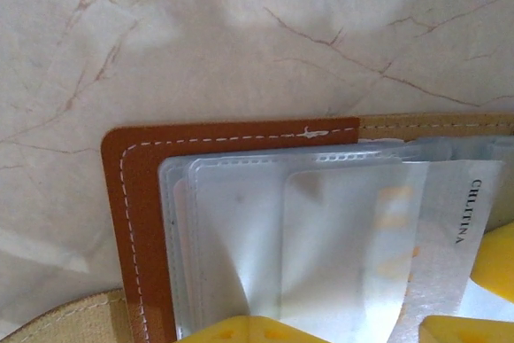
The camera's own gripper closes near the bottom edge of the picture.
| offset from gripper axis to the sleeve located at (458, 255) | Right 6 centimetres, up 2 centimetres |
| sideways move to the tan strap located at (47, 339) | Left 5 centimetres |
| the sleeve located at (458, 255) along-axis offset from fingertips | 1 centimetre |
